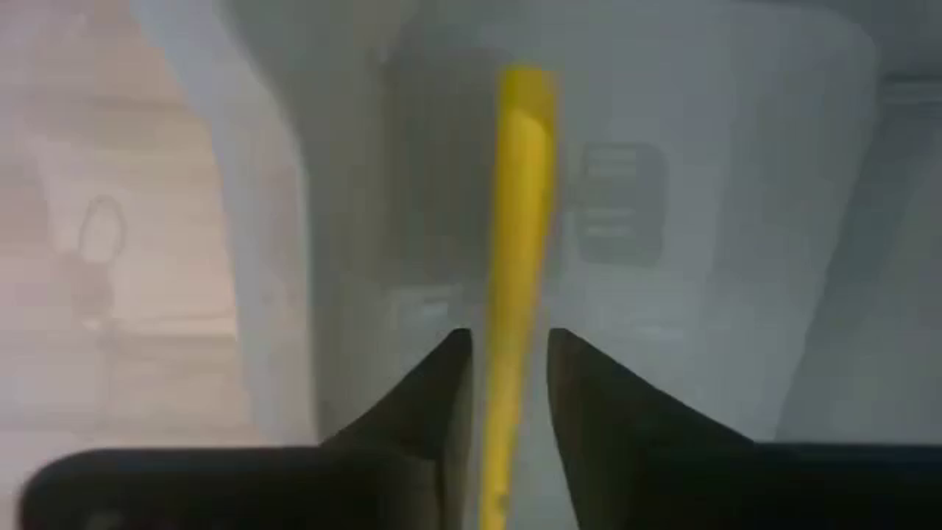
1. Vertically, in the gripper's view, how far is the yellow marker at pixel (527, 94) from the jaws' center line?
54 millimetres up in the wrist view.
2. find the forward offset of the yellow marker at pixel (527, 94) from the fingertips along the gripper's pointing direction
Estimated 25 millimetres.
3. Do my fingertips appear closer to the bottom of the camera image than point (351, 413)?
No.
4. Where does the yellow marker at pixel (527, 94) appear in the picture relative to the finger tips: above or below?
The yellow marker at pixel (527, 94) appears above the finger tips in the picture.
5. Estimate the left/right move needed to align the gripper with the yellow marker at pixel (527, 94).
Probably 4 millimetres right.
